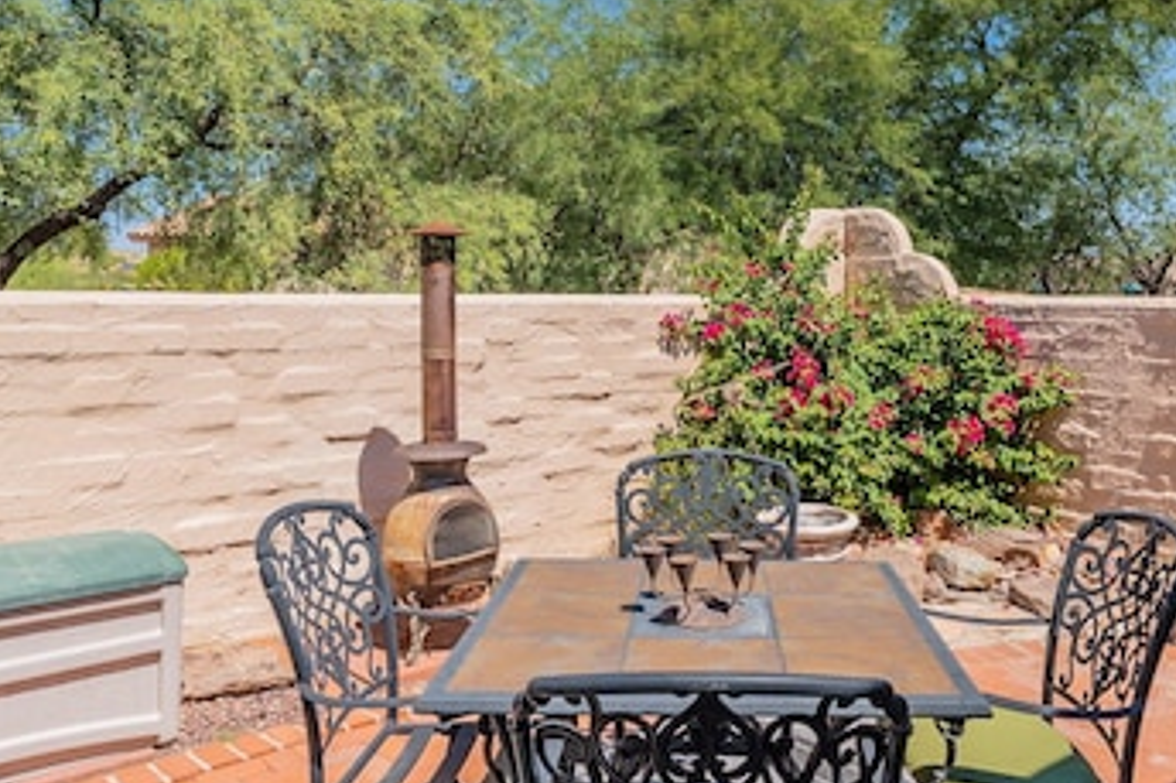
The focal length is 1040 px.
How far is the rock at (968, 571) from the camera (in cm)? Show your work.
Opposite edges: (925, 562), (1002, 577)
Physical size ≈ 39.1 cm
Size in the image = √((1002 − 925)² + (577 − 562)²) = 78 px
Distance from the camera = focal length × physical size / size in the image = 1040 × 39.1 / 78 = 521.3 cm
